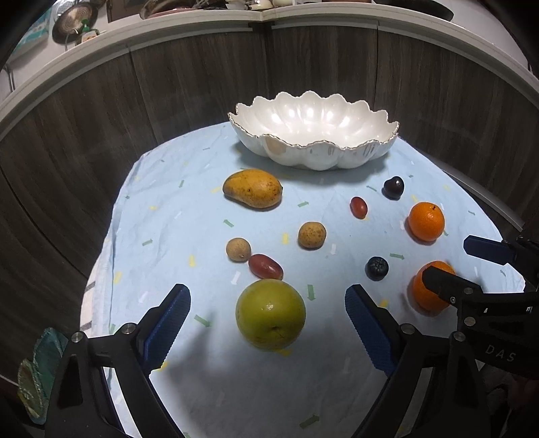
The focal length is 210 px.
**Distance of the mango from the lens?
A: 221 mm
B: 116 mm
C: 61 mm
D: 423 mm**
A

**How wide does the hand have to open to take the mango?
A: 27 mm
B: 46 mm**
B

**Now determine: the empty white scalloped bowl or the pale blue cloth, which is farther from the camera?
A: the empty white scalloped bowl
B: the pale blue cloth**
A

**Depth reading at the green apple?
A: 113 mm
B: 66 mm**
A

